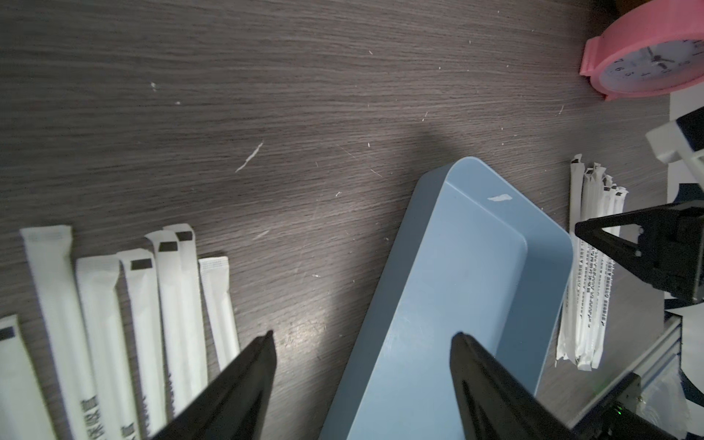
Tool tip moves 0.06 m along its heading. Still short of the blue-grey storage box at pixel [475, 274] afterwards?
yep
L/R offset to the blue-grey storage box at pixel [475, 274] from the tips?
11.4 cm right
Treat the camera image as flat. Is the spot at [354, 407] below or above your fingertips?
below
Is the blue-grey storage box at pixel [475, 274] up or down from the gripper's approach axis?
down
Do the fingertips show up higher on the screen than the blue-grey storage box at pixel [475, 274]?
nope
